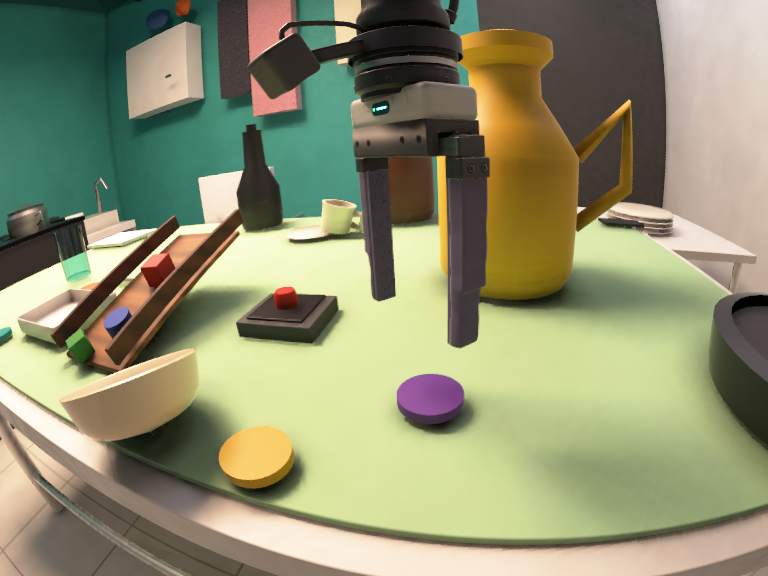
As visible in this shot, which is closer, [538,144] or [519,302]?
[538,144]

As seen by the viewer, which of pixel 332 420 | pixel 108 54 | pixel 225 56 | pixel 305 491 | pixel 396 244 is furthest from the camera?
pixel 108 54

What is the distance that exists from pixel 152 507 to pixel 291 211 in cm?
276.5

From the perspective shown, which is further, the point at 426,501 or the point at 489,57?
the point at 489,57

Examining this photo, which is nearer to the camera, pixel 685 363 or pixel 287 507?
pixel 287 507

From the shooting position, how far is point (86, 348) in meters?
0.35

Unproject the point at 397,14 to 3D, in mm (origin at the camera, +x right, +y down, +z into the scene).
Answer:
(7, -147, 163)

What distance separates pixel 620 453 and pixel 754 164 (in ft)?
6.34

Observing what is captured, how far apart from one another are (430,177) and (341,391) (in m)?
0.72

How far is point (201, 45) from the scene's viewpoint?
2414 millimetres

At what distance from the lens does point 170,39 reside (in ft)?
7.24

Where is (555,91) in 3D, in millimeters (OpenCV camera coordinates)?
(1133, -1299, 2050)

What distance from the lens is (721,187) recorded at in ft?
4.54

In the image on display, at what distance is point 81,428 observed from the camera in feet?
0.64

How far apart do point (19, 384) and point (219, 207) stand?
5.905 feet

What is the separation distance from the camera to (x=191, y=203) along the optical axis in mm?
2995

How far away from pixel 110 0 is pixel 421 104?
435.6cm

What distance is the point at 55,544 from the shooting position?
661 millimetres

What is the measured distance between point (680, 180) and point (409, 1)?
8.568 ft

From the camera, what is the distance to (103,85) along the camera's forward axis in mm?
2682

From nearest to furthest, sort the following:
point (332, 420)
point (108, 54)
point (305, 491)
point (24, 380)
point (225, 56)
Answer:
point (305, 491), point (332, 420), point (24, 380), point (225, 56), point (108, 54)

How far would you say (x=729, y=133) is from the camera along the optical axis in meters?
1.23

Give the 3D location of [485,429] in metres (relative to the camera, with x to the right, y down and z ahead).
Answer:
(0.077, 0.107, 0.261)
